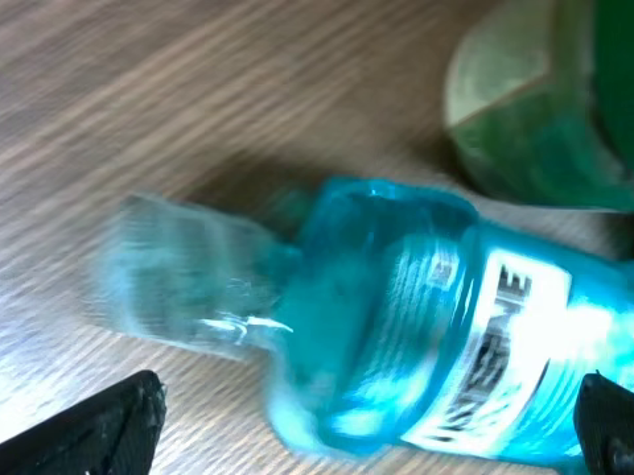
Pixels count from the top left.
(1) What advance is still needed to bring the fingertips level with the mouthwash bottle?
Solution: Approximately 8 mm
(2) What's the left-right and up-down distance between where the gripper is pointing and the mouthwash bottle?
Solution: Right by 15 mm / up by 13 mm
